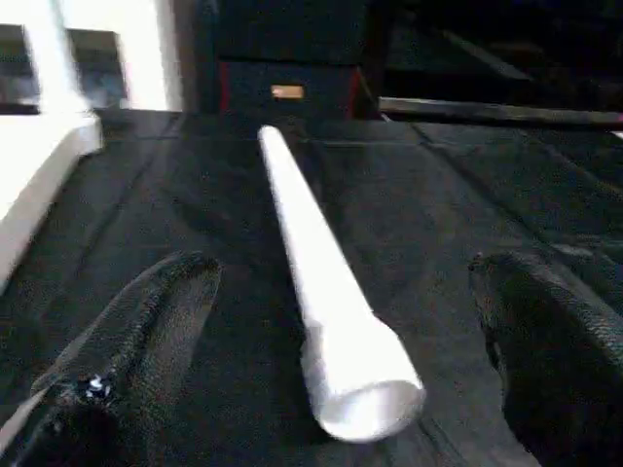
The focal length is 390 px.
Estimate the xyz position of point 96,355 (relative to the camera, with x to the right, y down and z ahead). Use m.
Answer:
(-0.034, 0.019, 0.061)

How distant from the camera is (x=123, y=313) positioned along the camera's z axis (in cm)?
7.0

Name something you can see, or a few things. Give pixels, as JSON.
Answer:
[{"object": "loose leg", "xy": [326, 282]}]

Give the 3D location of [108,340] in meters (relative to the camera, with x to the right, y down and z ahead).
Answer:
(-0.034, 0.017, 0.065)

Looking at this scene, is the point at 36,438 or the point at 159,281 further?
the point at 159,281

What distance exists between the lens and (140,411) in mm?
65

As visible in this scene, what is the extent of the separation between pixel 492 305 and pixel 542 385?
2.0 cm

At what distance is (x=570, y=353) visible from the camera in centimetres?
6.3

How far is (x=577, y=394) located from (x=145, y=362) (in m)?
0.07

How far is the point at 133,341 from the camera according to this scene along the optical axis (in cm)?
6.5

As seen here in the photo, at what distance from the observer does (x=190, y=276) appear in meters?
0.09

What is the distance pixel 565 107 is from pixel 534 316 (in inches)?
48.10

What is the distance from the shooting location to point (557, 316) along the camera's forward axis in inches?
2.60

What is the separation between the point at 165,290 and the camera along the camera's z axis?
3.04 inches

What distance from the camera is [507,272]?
3.17 inches

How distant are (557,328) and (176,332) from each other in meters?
0.07

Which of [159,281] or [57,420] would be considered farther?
[159,281]
